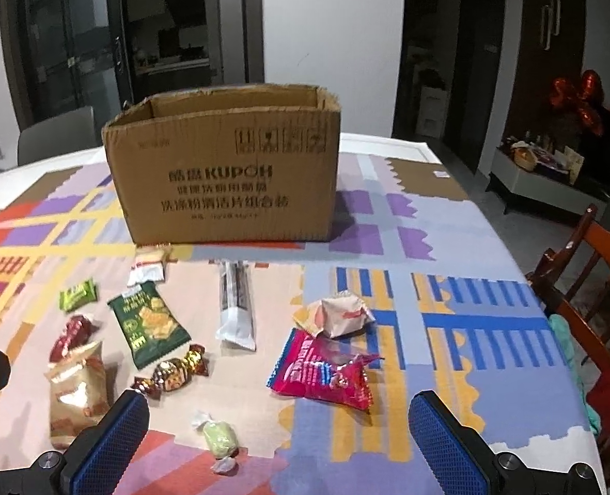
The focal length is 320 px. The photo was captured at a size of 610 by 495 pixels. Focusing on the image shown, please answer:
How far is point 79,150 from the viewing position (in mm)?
794

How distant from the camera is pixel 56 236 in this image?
1.231 ft

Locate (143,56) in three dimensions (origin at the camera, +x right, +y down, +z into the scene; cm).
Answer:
(-187.7, -246.1, 304.7)

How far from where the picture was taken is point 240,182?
30.6cm

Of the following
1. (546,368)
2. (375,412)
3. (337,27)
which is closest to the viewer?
(375,412)

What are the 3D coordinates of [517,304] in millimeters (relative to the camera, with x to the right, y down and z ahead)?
(241, 53, 298)

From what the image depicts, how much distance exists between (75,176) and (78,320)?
50.1cm

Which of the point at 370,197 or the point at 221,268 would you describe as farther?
the point at 370,197

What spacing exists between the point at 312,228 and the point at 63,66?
1.959 m

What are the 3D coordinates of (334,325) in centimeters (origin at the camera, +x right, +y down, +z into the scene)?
(2.4, 6.2, 24.8)

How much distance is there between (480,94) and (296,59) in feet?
6.876

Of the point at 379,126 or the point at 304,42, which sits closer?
the point at 304,42

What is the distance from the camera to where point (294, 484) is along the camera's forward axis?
160 millimetres

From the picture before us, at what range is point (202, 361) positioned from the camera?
0.725 feet

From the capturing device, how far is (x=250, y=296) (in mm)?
292

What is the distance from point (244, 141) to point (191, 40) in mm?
3845

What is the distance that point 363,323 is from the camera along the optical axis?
24.8 centimetres

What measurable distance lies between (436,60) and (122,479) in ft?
13.547

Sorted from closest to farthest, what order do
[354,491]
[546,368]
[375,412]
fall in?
1. [354,491]
2. [375,412]
3. [546,368]

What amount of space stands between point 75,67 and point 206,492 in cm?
204.0

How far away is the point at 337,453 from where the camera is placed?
7.05 inches

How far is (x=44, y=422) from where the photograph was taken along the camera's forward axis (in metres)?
0.164

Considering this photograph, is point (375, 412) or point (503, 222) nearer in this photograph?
point (375, 412)
